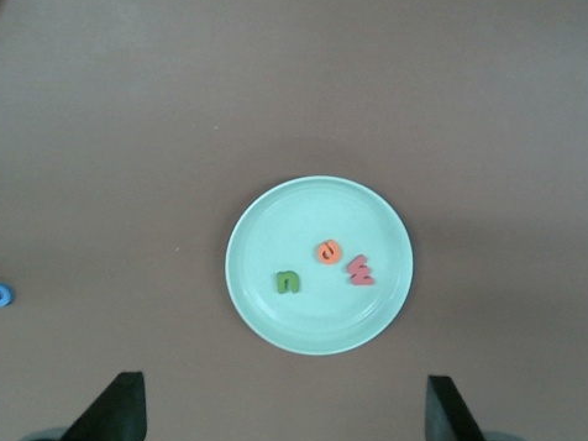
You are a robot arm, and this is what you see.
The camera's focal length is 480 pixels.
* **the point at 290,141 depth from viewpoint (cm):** 50.3
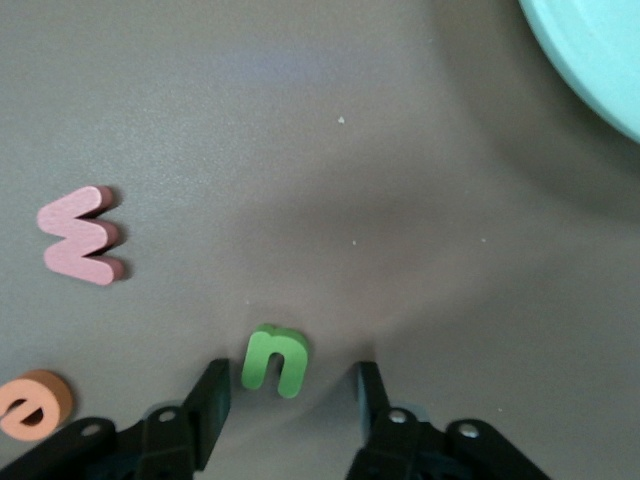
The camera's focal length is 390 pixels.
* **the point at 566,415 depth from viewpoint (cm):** 15.6
